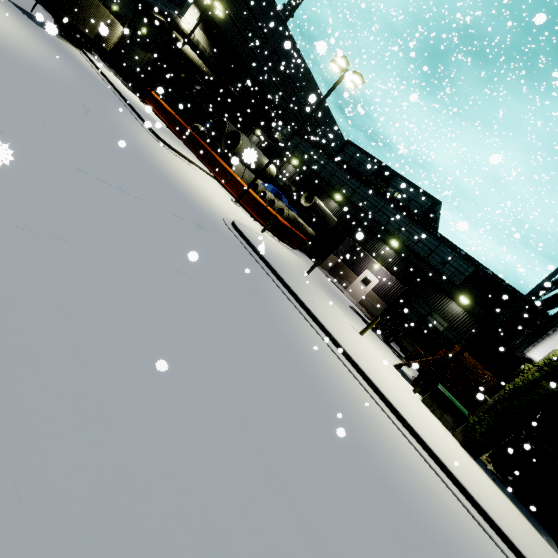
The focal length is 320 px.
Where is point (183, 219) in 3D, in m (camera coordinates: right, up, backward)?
(-3.20, 2.00, -10.43)

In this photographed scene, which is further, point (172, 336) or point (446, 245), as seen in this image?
point (446, 245)

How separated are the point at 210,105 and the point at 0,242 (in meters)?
31.4

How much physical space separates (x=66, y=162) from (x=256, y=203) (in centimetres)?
1410

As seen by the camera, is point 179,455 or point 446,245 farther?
point 446,245

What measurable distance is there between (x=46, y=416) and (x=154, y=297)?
8.81 feet

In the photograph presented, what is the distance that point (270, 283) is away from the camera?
11.5 m

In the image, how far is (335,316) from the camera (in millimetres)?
14224

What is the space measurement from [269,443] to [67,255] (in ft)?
12.6

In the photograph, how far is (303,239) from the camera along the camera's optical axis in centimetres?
2273

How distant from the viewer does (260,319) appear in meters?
7.97

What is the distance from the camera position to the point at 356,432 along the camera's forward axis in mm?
7064

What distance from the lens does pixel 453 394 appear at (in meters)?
14.4

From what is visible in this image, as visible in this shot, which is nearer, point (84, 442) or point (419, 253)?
point (84, 442)

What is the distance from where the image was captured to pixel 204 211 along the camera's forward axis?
41.4 ft

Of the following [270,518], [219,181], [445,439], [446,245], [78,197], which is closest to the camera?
[270,518]

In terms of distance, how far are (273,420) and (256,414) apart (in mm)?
372

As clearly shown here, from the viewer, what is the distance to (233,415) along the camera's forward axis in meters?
4.42

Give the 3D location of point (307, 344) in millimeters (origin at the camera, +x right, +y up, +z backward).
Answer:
(781, -1836, -9220)

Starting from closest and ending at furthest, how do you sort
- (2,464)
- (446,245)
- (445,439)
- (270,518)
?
1. (2,464)
2. (270,518)
3. (445,439)
4. (446,245)

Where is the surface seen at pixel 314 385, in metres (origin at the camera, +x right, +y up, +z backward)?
(0.77, -2.36, -7.32)

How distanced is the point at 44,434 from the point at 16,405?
1.05 feet

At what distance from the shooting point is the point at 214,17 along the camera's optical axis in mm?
27235
